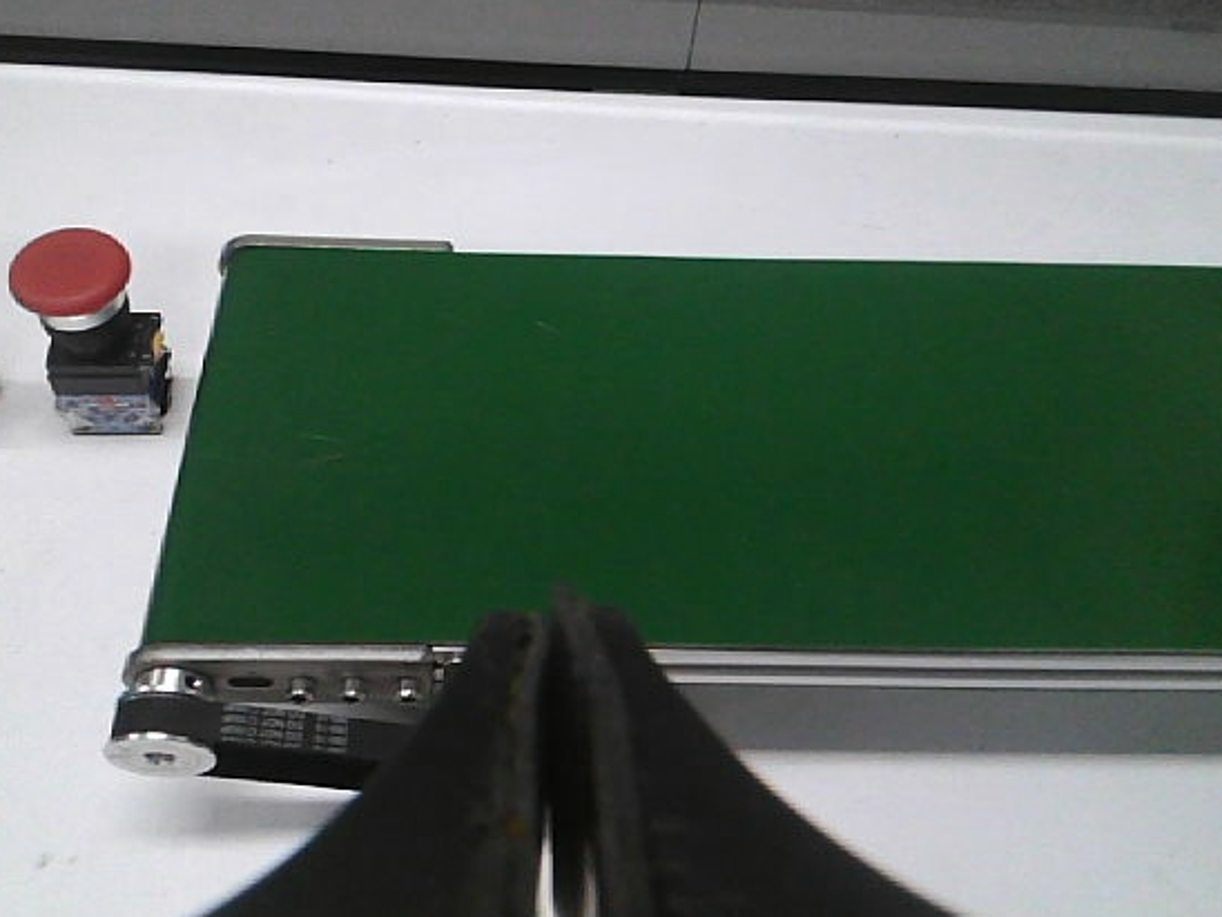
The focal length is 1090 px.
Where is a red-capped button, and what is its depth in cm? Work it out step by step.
Position in the image: (68, 273)
Edge pixels: (10, 272), (130, 272)
Size in pixels = 130 − 10 = 120 px
True size ≈ 3.8 cm
Distance = focal length × true size ÷ size in pixels = 1090 × 3.8 ÷ 120 = 34.5 cm
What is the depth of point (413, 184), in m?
0.50
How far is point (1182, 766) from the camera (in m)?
0.36
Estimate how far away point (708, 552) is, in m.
0.32
